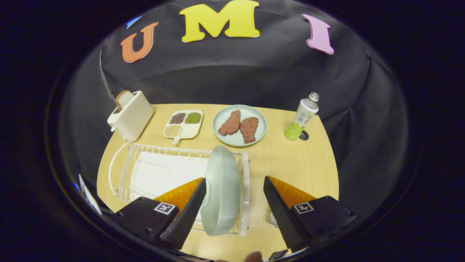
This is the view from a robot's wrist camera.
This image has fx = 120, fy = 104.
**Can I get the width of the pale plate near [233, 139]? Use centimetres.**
Maybe 21.4 centimetres.

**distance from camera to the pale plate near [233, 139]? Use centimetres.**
The pale plate near [233, 139] sits about 42.7 centimetres away.

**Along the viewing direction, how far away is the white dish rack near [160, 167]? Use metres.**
Looks like 0.327 metres.

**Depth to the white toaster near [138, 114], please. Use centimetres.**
37.4 centimetres.

